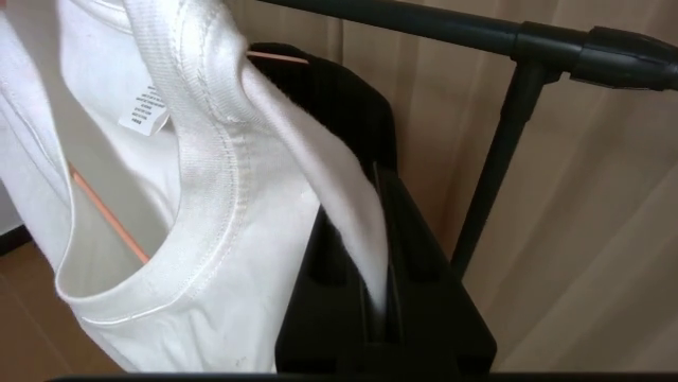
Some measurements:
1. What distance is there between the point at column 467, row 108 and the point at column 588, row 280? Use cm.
43.6 cm
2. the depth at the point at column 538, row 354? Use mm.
910 mm
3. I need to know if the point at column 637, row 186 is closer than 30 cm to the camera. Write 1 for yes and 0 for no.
0
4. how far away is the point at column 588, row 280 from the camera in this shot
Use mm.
699 mm
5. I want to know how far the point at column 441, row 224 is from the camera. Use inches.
34.6 in
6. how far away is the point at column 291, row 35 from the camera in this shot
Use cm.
79.6 cm
